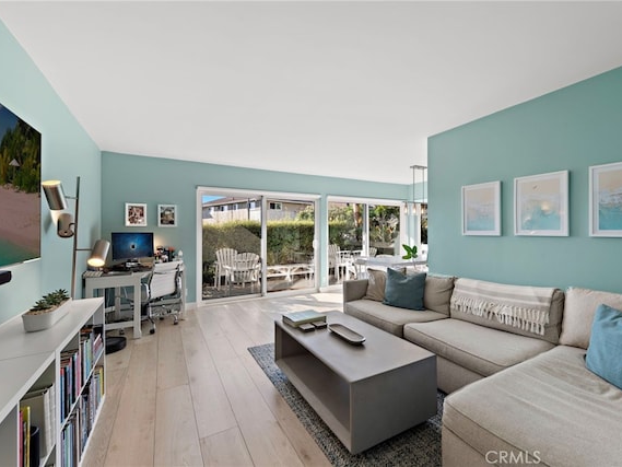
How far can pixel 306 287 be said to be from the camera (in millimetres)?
5810

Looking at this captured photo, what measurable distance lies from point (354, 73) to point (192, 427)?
8.94 feet

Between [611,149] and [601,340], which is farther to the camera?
[611,149]

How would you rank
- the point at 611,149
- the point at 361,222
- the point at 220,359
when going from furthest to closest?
the point at 361,222, the point at 220,359, the point at 611,149

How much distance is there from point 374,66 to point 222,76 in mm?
1166

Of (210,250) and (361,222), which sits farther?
(361,222)

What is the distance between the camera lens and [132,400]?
2.15 m

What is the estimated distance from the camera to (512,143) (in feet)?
8.76

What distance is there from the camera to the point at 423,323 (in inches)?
99.4

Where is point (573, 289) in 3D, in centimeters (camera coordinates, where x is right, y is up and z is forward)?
(197, -42, 202)

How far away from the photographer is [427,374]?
171 cm

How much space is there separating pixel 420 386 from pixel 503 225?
1.93m

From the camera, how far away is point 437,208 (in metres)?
3.45

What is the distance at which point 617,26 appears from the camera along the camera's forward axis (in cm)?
161

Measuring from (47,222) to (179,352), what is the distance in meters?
1.66

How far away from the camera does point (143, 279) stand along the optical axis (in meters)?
3.68

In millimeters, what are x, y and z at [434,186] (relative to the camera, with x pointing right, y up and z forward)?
(1565, 593, 3467)

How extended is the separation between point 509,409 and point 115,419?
2.36 m

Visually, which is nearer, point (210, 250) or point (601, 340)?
point (601, 340)

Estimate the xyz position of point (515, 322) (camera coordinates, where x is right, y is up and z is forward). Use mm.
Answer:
(1654, -713, 2193)

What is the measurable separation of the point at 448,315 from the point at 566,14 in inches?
94.1

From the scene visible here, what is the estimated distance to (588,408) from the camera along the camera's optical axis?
1232 mm

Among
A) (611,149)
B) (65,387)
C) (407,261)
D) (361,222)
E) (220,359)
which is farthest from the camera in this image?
(361,222)
